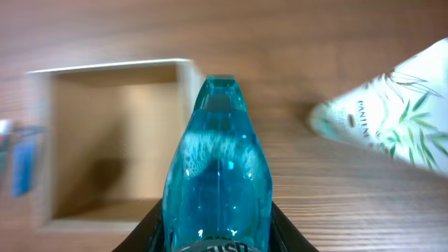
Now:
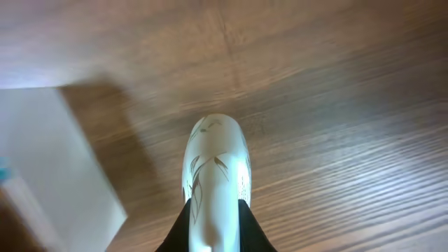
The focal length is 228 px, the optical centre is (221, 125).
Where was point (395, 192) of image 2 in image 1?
out of view
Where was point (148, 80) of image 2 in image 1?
[269, 82]
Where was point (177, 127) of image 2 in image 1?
[280, 124]
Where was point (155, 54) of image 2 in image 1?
[281, 66]
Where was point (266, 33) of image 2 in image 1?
[371, 71]
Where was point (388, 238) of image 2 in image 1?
out of view
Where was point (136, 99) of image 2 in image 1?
[255, 94]
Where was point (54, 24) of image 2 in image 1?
[216, 28]
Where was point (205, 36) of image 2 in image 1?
[323, 62]
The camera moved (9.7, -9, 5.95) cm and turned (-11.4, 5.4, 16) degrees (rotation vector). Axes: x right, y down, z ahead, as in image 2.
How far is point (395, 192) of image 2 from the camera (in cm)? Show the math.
Match in image 1: out of view, so can't triangulate
Depth ≈ 29.4 cm
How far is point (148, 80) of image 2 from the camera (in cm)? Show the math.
Match in image 1: (269, 82)
Lens distortion: small
With the camera's turn undone = (269, 82) rotated by (11.4, -5.4, -16) degrees = (229, 25)
Disparity in x = 229 - 148 = 81 px
Pixels from centre = 229 - 221 = 8 px
Depth = (focal length * move right - pixels from centre * move ahead) / disparity = (228 * 9.7 - 8 * 5.95) / 81 = (2211.6 - 47.6) / 81 = 2164 / 81 = 26.7 cm
